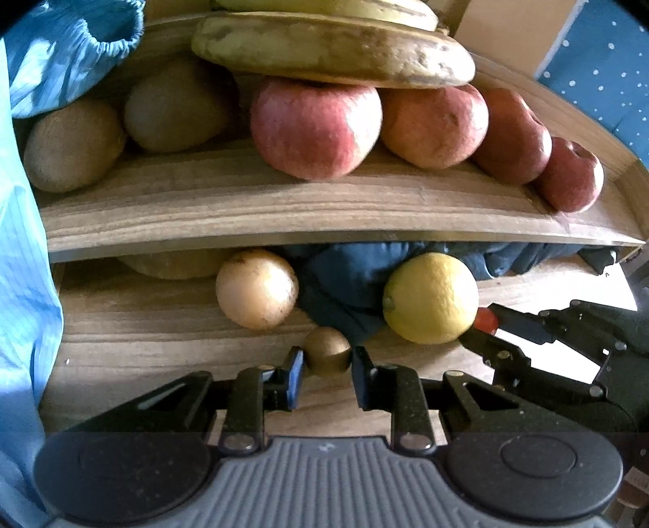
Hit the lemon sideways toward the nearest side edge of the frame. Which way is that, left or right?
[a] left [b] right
b
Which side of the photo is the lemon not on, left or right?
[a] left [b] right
a
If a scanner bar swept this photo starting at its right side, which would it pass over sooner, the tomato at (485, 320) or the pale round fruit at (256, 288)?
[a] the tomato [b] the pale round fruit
a
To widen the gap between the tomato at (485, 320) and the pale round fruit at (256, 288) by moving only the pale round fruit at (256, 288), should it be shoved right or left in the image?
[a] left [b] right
a
